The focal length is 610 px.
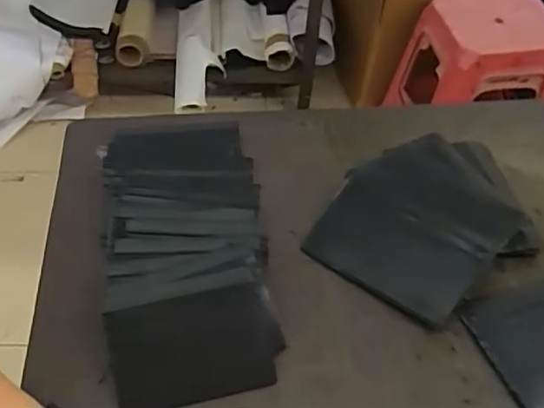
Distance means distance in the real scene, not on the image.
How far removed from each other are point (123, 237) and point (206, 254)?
0.061m

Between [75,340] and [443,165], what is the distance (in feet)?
1.000

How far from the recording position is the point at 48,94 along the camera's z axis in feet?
6.246

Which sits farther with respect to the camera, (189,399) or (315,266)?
(315,266)

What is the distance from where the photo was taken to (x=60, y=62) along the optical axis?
5.827 ft

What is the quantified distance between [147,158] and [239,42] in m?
1.450

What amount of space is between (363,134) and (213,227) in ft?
0.571

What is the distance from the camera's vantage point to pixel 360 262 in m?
0.465

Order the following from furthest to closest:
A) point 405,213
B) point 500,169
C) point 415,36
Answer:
1. point 415,36
2. point 500,169
3. point 405,213

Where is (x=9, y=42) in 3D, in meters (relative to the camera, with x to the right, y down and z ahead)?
(-0.797, -0.492, 1.748)

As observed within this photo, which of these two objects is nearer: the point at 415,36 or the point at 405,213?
the point at 405,213

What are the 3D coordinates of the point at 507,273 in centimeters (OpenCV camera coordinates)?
(16.2, 4.8, 47.0)

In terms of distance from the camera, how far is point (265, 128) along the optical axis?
55.2 cm

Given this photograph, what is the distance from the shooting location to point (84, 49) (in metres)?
1.811

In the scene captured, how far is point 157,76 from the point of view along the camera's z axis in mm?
1859

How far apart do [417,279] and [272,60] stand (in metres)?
1.504

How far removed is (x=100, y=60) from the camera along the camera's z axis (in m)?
1.833

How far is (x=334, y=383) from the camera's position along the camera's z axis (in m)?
0.408

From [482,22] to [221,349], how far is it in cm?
144.0

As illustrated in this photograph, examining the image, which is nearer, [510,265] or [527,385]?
[527,385]

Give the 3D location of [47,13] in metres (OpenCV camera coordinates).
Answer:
(-0.692, -0.588, 1.791)

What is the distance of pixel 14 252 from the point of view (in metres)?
1.788

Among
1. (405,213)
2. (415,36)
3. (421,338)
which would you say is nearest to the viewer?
(421,338)
